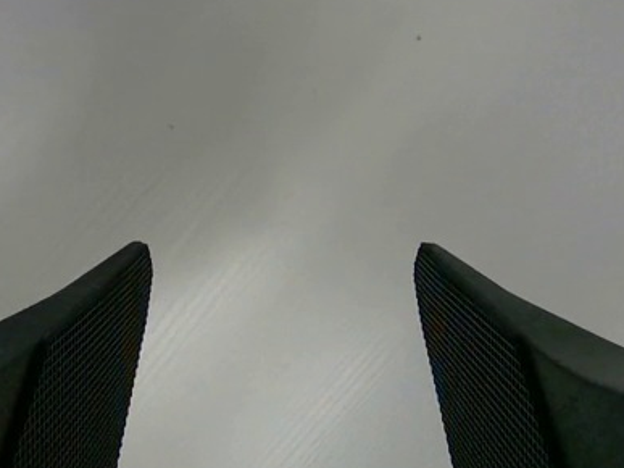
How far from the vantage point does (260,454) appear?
38.4 centimetres

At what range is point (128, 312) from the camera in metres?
0.132

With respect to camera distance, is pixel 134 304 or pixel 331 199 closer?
pixel 134 304

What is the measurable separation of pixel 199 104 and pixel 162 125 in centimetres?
2.4

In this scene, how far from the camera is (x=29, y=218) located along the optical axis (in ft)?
1.121

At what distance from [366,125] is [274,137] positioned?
5.4 centimetres

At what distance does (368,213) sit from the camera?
374 mm

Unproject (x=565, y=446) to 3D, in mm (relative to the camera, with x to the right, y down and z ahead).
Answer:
(30, 25, 77)

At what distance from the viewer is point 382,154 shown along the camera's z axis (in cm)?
37.1

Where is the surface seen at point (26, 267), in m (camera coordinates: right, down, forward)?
(-0.157, 0.018, 0.345)

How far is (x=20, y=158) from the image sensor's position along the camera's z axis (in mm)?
336

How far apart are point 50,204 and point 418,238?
21.1 cm

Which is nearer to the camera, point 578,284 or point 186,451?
point 186,451

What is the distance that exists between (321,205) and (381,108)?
66mm

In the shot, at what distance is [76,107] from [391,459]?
27.8 cm

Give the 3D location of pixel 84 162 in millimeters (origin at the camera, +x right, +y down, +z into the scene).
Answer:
(-125, -40, 342)

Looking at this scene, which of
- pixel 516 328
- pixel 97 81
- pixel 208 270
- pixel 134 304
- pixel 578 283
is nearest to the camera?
pixel 516 328

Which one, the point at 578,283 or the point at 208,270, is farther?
the point at 578,283

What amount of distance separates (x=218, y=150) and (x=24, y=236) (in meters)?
0.116

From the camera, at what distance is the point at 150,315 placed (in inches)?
14.20

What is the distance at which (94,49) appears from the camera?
0.334m

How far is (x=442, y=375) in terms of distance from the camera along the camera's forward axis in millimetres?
135

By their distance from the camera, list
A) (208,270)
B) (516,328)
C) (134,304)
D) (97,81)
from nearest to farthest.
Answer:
(516,328) < (134,304) < (97,81) < (208,270)
